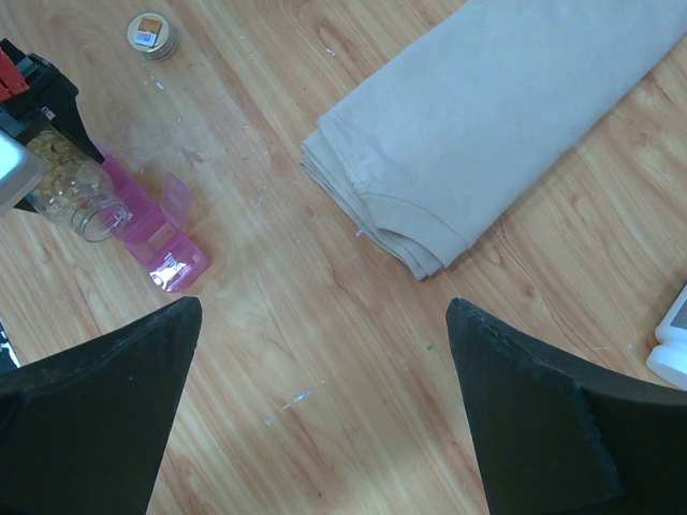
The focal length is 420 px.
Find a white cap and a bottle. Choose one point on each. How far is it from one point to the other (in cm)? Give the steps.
White cap: pixel (667, 359), depth ~ 28.3 cm
Bottle: pixel (75, 195), depth ~ 27.7 cm
Gap across the image ~ 41.6 cm
Depth gap = 28.3 - 27.7 = 0.6 cm
Straight-line distance = sqrt(gap across the image**2 + depth gap**2) = sqrt(41.6**2 + 0.6**2) = 41.6 cm
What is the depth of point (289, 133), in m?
0.351
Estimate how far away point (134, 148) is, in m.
0.355
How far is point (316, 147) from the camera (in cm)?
32.1
